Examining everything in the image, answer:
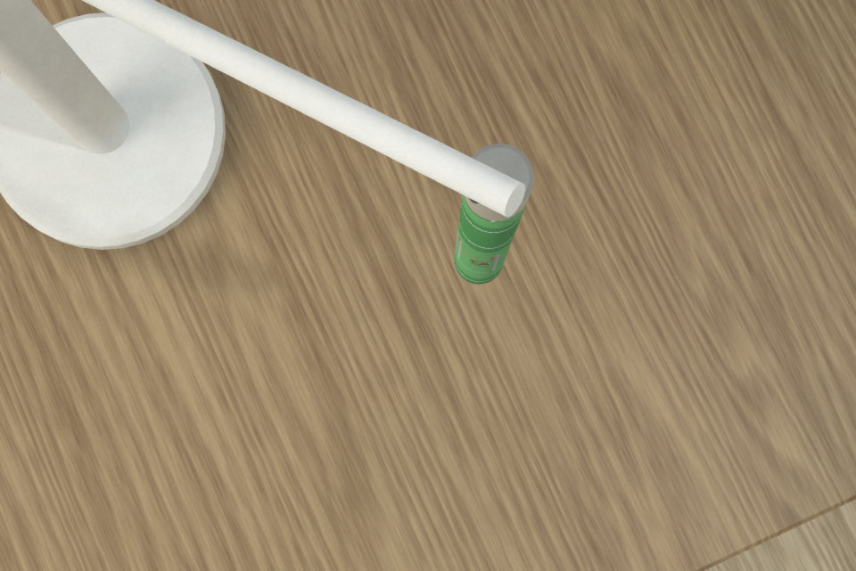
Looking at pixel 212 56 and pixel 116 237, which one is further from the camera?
pixel 116 237

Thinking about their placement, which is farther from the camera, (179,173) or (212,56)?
(179,173)

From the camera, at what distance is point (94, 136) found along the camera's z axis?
0.570 metres

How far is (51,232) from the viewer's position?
596 millimetres

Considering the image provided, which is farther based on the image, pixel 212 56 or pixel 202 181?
pixel 202 181

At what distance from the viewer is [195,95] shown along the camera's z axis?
0.602 metres

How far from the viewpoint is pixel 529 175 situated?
28.3 centimetres

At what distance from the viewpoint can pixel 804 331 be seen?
603 millimetres

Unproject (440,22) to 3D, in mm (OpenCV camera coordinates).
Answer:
(5, -118, 621)

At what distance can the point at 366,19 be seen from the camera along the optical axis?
62.1cm

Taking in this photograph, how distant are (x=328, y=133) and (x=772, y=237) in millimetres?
202

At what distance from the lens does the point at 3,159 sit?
59.8 centimetres

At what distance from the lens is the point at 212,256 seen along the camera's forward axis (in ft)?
1.992

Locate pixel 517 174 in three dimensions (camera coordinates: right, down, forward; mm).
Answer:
(18, -23, 283)

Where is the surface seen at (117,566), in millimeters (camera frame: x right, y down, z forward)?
(-133, 120, 590)

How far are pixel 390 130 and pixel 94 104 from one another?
29.8 cm

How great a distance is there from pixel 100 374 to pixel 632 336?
232mm

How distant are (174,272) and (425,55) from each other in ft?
0.484

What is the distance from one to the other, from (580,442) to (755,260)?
11.2 centimetres

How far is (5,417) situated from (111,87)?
15.0 cm

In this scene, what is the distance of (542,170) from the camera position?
24.10 inches
